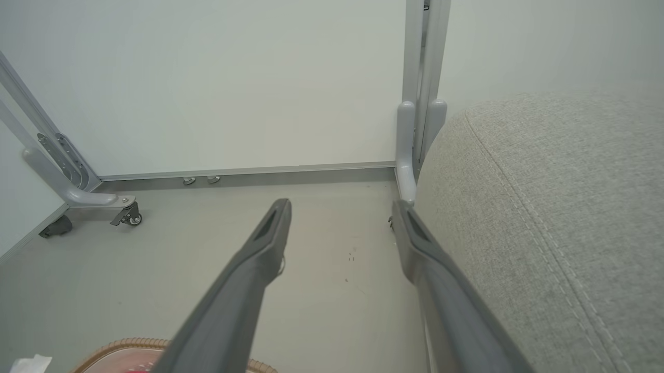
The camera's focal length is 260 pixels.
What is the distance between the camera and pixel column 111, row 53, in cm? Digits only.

55.3

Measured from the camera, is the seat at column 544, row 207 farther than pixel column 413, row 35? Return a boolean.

false

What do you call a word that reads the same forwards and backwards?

A word that reads the same in both directions is called a palindrome.

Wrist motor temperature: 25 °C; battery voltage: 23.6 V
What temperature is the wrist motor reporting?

25 °C

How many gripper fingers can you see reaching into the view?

Two

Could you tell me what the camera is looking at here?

The camera looks past the gripper's grey fingers at a pale grey floor, with white panels on wheeled metal stands behind. A piece of light grey upholstered furniture fills the right side. At the bottom left is the rim of a round, woven-looking container with something pink inside.

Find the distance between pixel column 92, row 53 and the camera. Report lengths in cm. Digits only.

55.5

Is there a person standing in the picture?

No, nobody is visible.

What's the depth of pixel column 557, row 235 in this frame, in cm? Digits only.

15.2

